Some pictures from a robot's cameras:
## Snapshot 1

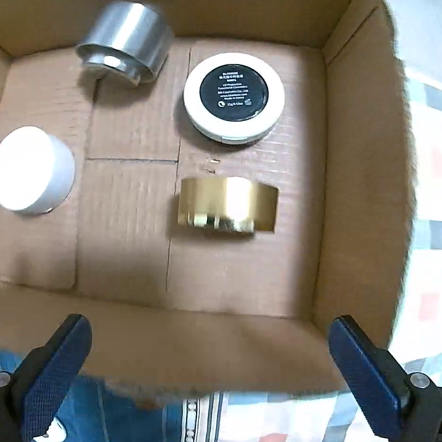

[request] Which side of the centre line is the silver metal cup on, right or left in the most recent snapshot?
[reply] left
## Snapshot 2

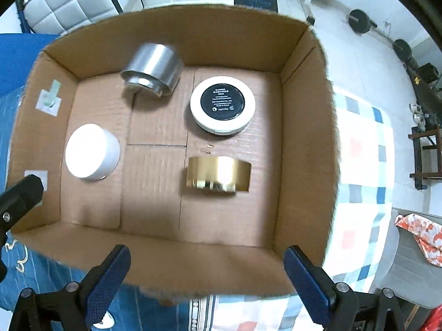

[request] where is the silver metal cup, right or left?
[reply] left
